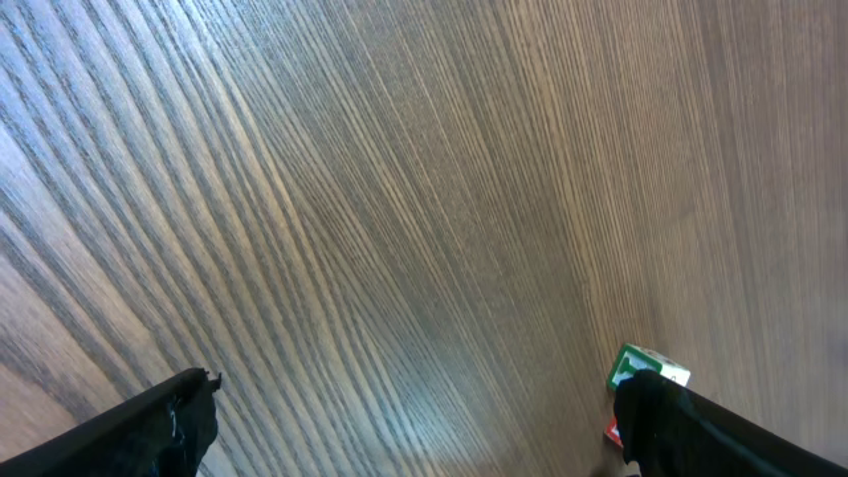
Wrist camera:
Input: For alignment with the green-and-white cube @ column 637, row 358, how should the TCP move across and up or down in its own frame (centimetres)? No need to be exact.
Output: 13 centimetres to the right and 11 centimetres down.
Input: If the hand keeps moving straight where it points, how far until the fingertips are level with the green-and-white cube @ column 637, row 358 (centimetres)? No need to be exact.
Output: 14 centimetres.
